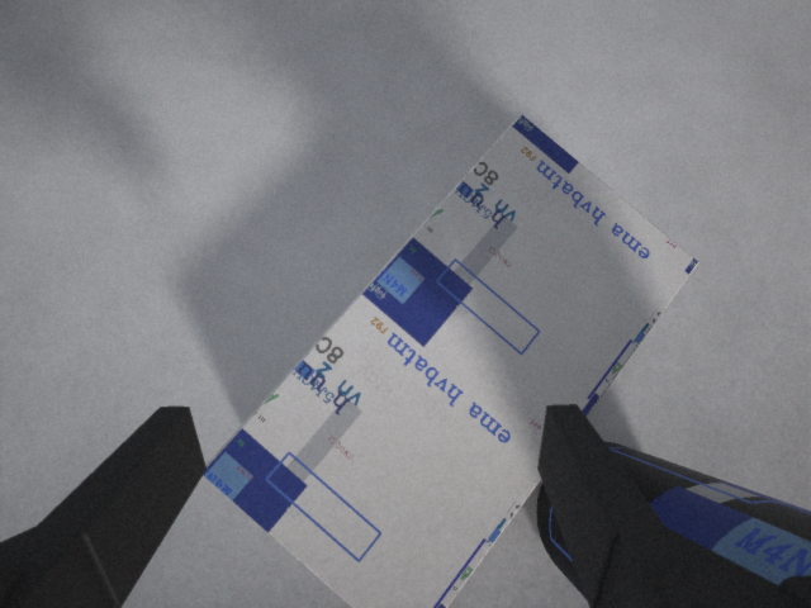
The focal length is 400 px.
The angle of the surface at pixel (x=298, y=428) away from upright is 90°.
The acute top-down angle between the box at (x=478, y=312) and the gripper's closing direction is 49°.
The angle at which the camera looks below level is 81°.
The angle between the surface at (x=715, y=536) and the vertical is 0°.
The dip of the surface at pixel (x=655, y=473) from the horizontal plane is 90°.
